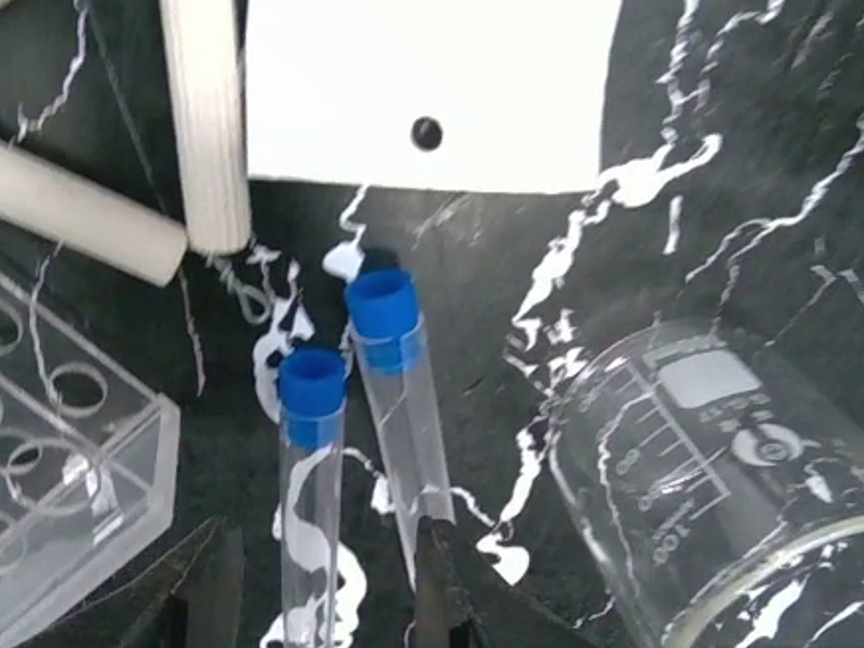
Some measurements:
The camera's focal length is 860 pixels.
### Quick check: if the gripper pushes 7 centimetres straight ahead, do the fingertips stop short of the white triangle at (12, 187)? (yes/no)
no

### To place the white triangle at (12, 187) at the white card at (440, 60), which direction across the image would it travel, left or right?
right

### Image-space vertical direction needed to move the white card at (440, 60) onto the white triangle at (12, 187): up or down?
down

